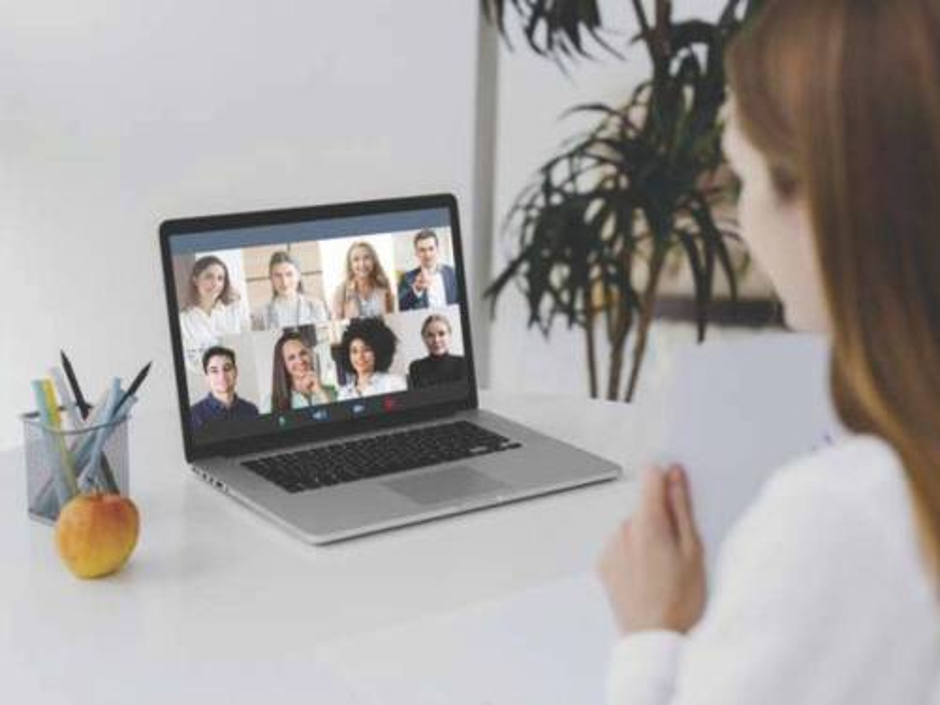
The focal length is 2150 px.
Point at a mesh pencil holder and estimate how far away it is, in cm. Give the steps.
Position in the image: (72, 463)
Edge pixels: (27, 480), (126, 442)
Span in pixels = √((126 − 27)² + (480 − 442)²) = 106 px
True span ≈ 9.5 cm
Distance = focal length × true span / span in pixels = 2150 × 9.5 / 106 = 192.7 cm
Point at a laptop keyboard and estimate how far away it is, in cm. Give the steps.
Position in the image: (378, 455)
Edge pixels: (249, 469), (519, 444)
Span in pixels = √((519 − 249)² + (469 − 444)²) = 271 px
True span ≈ 26.0 cm
Distance = focal length × true span / span in pixels = 2150 × 26.0 / 271 = 206.3 cm
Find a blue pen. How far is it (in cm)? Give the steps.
Position in the image: (102, 440)
Edge pixels: (106, 487), (113, 378)
Span in pixels = √((113 − 106)² + (487 − 378)²) = 109 px
True span ≈ 9.7 cm
Distance = focal length × true span / span in pixels = 2150 × 9.7 / 109 = 191.3 cm
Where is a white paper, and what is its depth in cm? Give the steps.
Position in the image: (745, 420)
Edge pixels: (694, 510), (799, 335)
Span in pixels = √((799 − 694)² + (510 − 335)²) = 204 px
True span ≈ 16.5 cm
Distance = focal length × true span / span in pixels = 2150 × 16.5 / 204 = 173.9 cm
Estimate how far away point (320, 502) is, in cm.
194.4
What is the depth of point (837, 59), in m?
1.329
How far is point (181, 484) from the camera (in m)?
2.055
